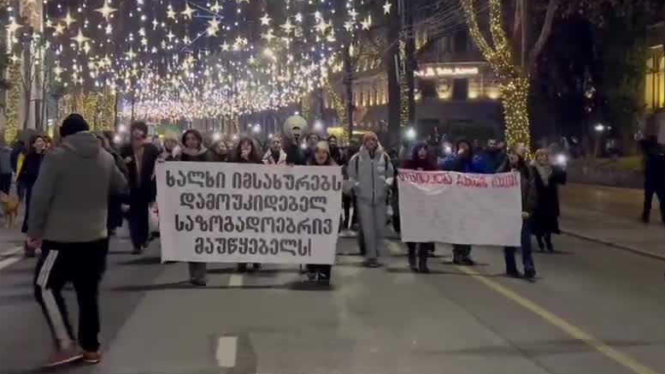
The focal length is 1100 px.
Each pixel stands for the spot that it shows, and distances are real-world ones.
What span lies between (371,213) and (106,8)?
1929 cm

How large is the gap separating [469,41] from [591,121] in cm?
1845

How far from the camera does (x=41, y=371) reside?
792 centimetres

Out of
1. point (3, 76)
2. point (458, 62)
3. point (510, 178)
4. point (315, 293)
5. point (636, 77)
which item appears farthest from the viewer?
point (458, 62)

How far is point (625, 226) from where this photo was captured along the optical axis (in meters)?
22.0

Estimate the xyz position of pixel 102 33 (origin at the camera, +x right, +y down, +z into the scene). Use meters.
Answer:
(-14.03, -9.35, 66.89)

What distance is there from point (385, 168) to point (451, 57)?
178 feet

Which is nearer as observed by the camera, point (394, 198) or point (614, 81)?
point (394, 198)

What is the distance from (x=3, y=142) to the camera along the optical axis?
2540 centimetres

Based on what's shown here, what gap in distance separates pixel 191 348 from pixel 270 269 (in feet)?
18.8

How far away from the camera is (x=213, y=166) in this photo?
12.9m

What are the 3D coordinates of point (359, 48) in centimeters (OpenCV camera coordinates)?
(134, -690, 5488)

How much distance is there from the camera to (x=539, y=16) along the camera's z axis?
41.7 m

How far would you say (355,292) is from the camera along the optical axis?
12.2 m

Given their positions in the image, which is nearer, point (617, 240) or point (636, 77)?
point (617, 240)

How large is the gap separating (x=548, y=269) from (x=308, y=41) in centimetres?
4114

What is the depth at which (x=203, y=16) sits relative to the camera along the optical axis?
69.3m

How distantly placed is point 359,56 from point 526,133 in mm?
26457

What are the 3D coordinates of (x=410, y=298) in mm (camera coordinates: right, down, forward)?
(825, 1172, 11732)

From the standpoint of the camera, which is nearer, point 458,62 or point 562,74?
point 562,74

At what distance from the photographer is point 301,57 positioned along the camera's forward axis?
206ft

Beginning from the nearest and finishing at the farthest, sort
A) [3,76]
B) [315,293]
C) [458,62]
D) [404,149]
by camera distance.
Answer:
[315,293] < [404,149] < [3,76] < [458,62]

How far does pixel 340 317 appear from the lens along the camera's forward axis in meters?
10.4
